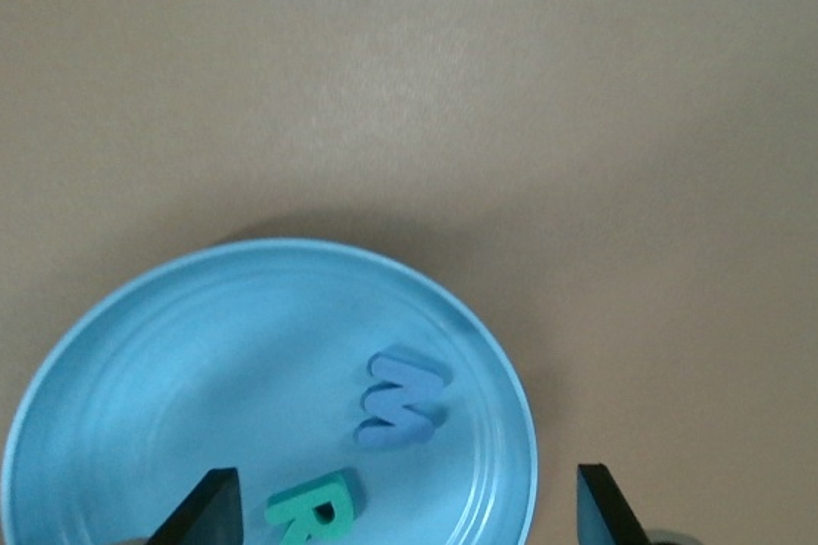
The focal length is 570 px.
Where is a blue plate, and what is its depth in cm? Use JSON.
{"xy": [226, 359], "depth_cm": 22.8}
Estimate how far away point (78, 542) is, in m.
0.219
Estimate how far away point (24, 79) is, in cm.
20.6
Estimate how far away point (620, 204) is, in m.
0.251
